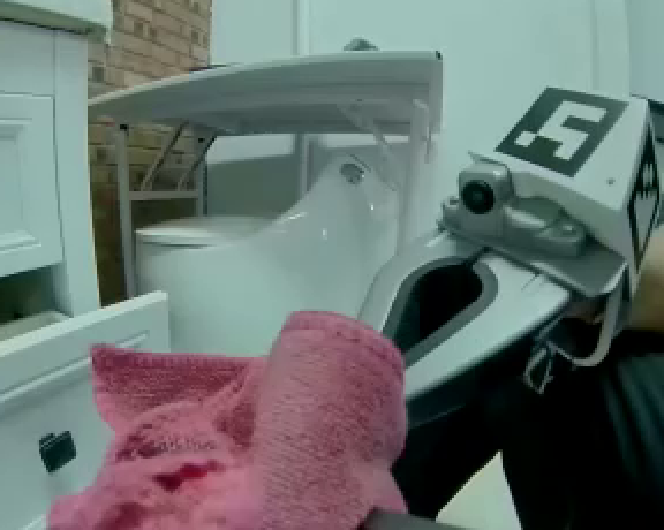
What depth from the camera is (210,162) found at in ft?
4.313

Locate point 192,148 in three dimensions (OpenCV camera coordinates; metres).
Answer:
(-0.469, -0.424, 1.145)

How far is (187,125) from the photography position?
91.6 centimetres

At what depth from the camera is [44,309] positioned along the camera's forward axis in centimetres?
42.2

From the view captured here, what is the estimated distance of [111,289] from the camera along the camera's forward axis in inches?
38.19

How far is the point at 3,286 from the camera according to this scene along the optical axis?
0.477 m

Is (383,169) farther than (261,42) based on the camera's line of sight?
No

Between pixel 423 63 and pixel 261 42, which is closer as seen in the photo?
pixel 423 63

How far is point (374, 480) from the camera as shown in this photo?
0.260 feet

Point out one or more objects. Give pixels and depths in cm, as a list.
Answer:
- cloth [243,496]: 6.2 cm

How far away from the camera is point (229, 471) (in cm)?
6.6

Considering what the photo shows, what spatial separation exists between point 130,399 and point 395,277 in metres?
0.147

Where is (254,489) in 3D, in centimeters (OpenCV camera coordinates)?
(-1.4, 4.8, 6.3)

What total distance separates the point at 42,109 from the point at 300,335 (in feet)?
1.539

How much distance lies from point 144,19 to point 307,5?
0.563 metres

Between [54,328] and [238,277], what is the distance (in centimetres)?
48.4

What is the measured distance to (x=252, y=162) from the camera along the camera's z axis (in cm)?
126.0

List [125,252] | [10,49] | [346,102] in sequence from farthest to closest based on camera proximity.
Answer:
[125,252]
[346,102]
[10,49]
